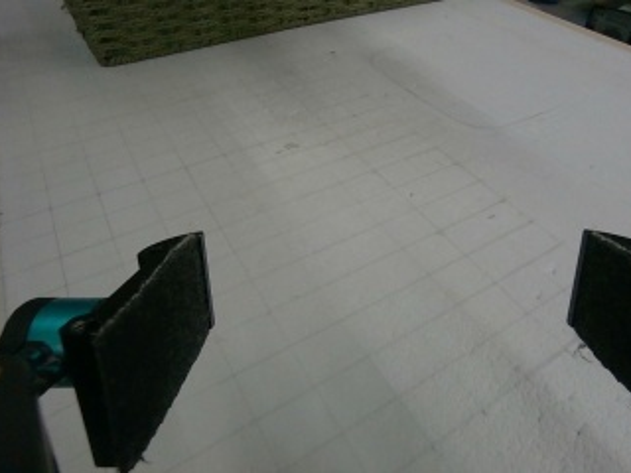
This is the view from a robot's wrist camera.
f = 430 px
Which is further off, point <229, 46> or the bare grid at <371, 215>? -> Point <229, 46>
How much distance separates the camera from point <123, 75>? Round it. -> Around 0.34 metres
camera to point <521, 79> distance pls
Round it. -> Around 0.33 metres
Can you tell how far point <105, 154> is from the camera? Round it. -> Around 0.27 metres
How far away from the viewer does point <562, 444> sit? Round it. -> Around 0.14 metres
What's the range from the camera to point <140, 345>? Round it. -> Around 0.07 metres
Straight-line distance, point <140, 345> to the bare grid at <371, 215>? Round it. -> Around 0.17 metres
How much distance lies between point <353, 144> and point <123, 75>, point to point? Round it. -> Around 0.20 metres
